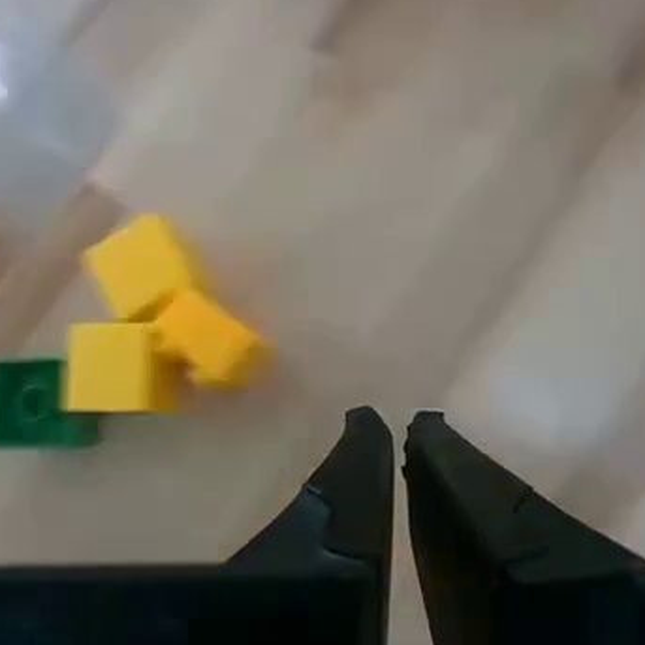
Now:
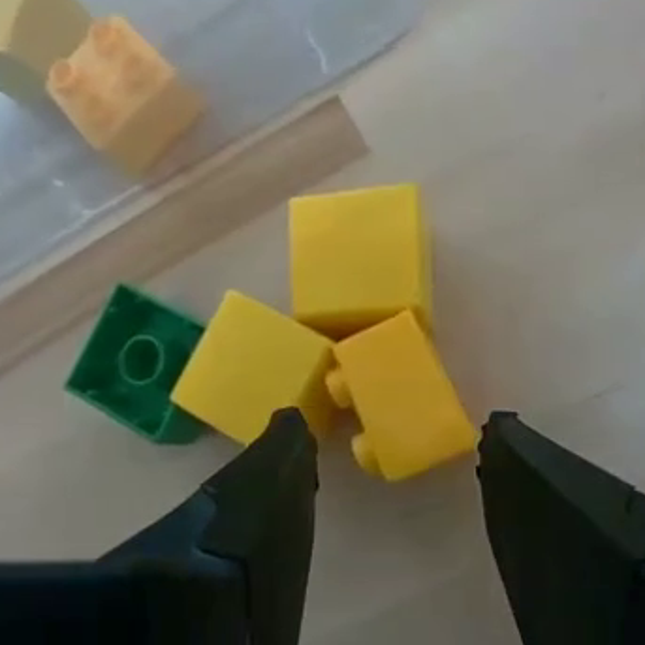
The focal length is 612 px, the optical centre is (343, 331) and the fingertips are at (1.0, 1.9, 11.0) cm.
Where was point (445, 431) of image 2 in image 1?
[237, 340]
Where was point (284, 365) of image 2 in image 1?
[130, 351]
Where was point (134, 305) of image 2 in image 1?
[10, 370]
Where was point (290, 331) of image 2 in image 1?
[123, 330]
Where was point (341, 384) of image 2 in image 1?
[171, 346]
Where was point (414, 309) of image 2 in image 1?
[190, 282]
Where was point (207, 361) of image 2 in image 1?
[81, 374]
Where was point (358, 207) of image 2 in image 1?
[129, 239]
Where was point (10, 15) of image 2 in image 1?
out of view
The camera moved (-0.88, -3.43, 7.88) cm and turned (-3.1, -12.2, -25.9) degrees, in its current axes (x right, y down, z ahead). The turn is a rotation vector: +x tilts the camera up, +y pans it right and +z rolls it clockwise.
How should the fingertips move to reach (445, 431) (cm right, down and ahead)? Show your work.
In image 1: (237, 340)
Lens distortion: small
With the camera's turn undone = (237, 340) rotated by (3.1, 12.2, 25.9) degrees = (378, 290)
Shift in y = 290 - 431 = -141 px
Pixels from centre = 290 - 331 = -41 px
Depth = (focal length * move down - pixels from centre * move ahead) / shift = (612 * (-3.43) - (-41) * 7.88) / (-141) = (-2099.16 - (-323.08)) / (-141) = -1776.08 / (-141) = 12.6 cm
Right of the camera = (x - centre x) * depth / focal length = (445 - 343) * 12.6 / 612 = 2.1 cm
Down from the camera = (y - centre y) * depth / focal length = (431 - 331) * 12.6 / 612 = 2.1 cm
Offset = (right, down, depth) - fingertips = (2.1, 2.1, 12.6) - (1.0, 1.9, 11.0) = (1.1, 0.2, 1.6) cm
Is that point where the fingertips would close? maybe
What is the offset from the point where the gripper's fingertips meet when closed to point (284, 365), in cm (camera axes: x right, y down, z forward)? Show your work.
In image 1: (130, 351)
Lens distortion: small
With the camera's turn undone = (130, 351) rotated by (3.1, 12.2, 25.9) degrees = (283, 256)
Shift in y = 256 - 365 = -109 px
Pixels from centre = 256 - 331 = -75 px
Depth = (focal length * move down - pixels from centre * move ahead) / shift = (612 * (-3.43) - (-75) * 7.88) / (-109) = (-2099.16 - (-591)) / (-109) = -1508.16 / (-109) = 13.8 cm
Right of the camera = (x - centre x) * depth / focal length = (284 - 343) * 13.8 / 612 = -1.3 cm
Down from the camera = (y - centre y) * depth / focal length = (365 - 331) * 13.8 / 612 = 0.8 cm
Offset = (right, down, depth) - fingertips = (-1.3, 0.8, 13.8) - (1.0, 1.9, 11.0) = (-2.3, -1.1, 2.8) cm
Is that point where the fingertips would close? no
